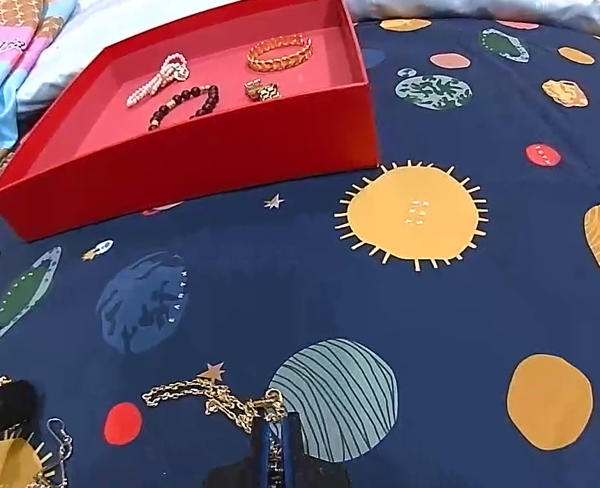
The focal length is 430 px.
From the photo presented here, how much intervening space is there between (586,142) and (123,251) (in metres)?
0.27

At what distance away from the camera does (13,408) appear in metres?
0.15

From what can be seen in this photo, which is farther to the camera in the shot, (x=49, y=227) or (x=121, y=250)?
(x=49, y=227)

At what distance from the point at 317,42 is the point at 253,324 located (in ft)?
0.94

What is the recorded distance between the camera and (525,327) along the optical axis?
14.7 centimetres

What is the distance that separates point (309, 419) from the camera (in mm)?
142

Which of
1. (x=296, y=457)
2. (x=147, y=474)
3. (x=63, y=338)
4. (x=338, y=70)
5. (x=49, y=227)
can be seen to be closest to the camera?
(x=296, y=457)

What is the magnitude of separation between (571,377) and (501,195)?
0.09 m

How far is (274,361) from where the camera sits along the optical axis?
0.16 m

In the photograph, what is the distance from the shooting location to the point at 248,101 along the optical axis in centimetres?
30.7

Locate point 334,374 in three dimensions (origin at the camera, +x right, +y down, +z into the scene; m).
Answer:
(0.013, 0.047, 0.152)

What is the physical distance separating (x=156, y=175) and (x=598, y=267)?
22.1 centimetres

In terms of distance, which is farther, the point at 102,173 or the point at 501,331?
the point at 102,173

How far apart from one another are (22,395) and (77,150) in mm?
236

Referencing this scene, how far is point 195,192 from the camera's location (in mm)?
234

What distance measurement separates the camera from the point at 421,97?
10.35 inches

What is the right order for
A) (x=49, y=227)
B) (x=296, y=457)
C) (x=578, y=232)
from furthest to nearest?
(x=49, y=227) → (x=578, y=232) → (x=296, y=457)

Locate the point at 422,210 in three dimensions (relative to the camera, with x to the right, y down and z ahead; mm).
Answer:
(56, -17, 196)

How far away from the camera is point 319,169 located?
223 millimetres

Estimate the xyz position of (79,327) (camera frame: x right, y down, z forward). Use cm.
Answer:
(-11.1, 3.9, 19.5)

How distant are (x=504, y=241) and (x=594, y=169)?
86 millimetres

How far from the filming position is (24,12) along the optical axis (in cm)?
54.4

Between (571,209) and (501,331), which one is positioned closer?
(501,331)
